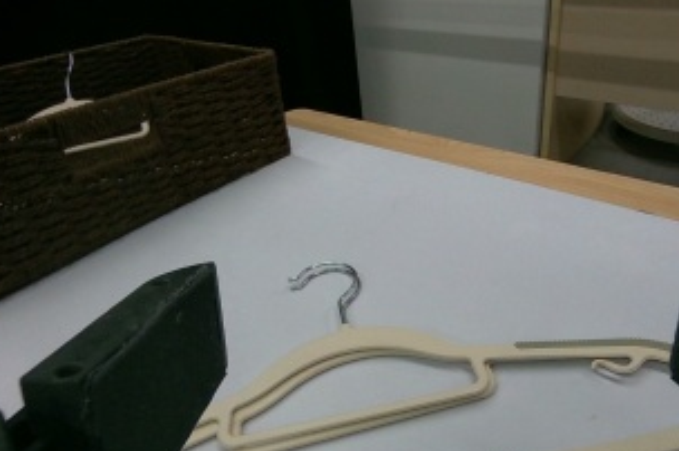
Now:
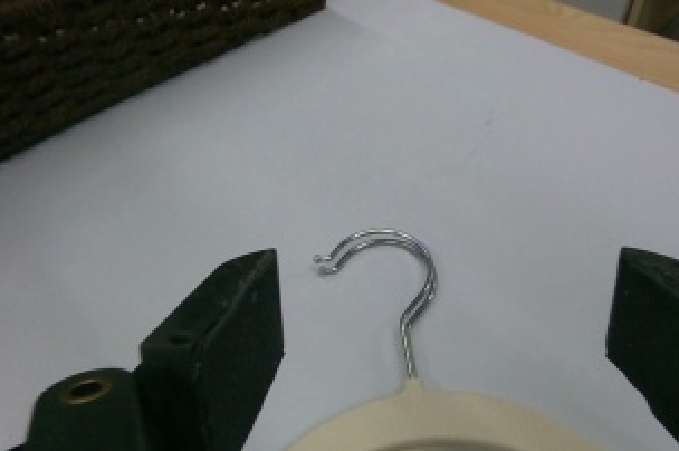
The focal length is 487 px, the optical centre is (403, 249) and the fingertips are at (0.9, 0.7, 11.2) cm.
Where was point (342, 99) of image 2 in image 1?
[302, 202]
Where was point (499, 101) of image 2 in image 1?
[401, 193]
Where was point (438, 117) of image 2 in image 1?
[363, 205]
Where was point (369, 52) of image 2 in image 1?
[318, 175]
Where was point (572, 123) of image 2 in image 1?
[445, 200]
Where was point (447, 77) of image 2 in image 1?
[369, 183]
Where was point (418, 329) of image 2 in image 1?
[350, 307]
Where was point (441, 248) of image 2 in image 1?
[363, 269]
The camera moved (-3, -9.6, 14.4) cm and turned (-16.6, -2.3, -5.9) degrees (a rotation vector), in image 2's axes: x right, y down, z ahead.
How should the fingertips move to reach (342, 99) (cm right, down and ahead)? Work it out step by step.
Match in image 1: (302, 202)
Lens distortion: small
Without the rotation = (302, 202) rotated by (16.6, 2.3, 5.9) degrees = (329, 42)
Disparity in y = 42 − 99 = -57 px
Pixels from centre = 42 − 249 = -207 px
Depth = (focal length × move down − pixels from centre × move ahead) / disparity = (487 × (-9.6) − (-207) × 14.4) / (-57) = (-4675.2 − (-2980.8)) / (-57) = -1694.4 / (-57) = 29.7 cm
Right of the camera = (x − centre x) × depth / focal length = (342 − 403) × 29.7 / 487 = -3.7 cm
Down from the camera = (y − centre y) × depth / focal length = (99 − 249) × 29.7 / 487 = -9.1 cm
From the fingertips = (right, down, depth) − fingertips = (-3.7, -9.1, 29.7) − (0.9, 0.7, 11.2) = (-4.6, -9.8, 18.5) cm
Would the fingertips close on that exact spot? no
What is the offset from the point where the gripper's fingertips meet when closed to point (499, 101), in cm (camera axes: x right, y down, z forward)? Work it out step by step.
Match in image 1: (401, 193)
Lens distortion: small
Without the rotation = (401, 193) rotated by (16.6, 2.3, 5.9) degrees = (435, 42)
Disparity in x = 435 − 499 = -64 px
Pixels from centre = 435 − 403 = 32 px
Depth = (focal length × move right − pixels from centre × move ahead) / disparity = (487 × (-3) − 32 × 14.4) / (-64) = (-1461 − 460.8) / (-64) = -1921.8 / (-64) = 30.0 cm
Right of the camera = (x − centre x) × depth / focal length = (499 − 403) × 30.0 / 487 = 5.9 cm
Down from the camera = (y − centre y) × depth / focal length = (101 − 249) × 30.0 / 487 = -9.1 cm
From the fingertips = (right, down, depth) − fingertips = (5.9, -9.1, 30.0) − (0.9, 0.7, 11.2) = (5.0, -9.8, 18.8) cm
Would the fingertips close on that exact spot? no
